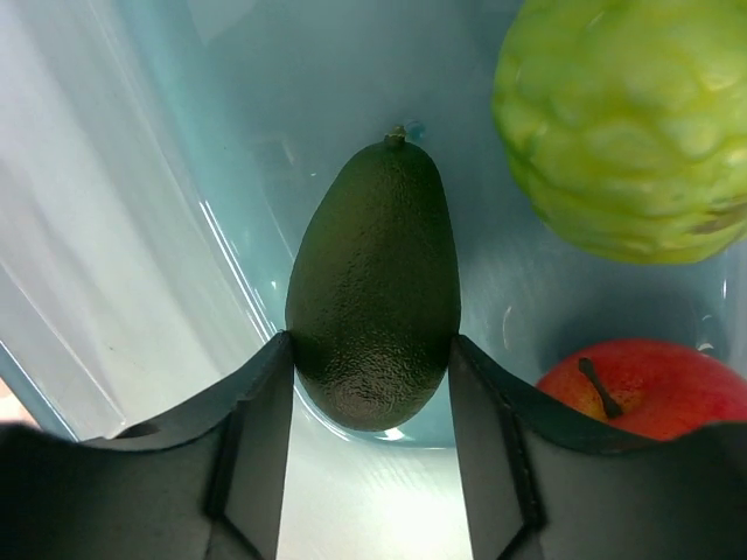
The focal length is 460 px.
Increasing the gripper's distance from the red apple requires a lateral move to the left.
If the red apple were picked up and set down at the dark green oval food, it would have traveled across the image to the left.
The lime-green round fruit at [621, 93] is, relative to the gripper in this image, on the right.
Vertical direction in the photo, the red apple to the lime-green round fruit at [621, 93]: up.
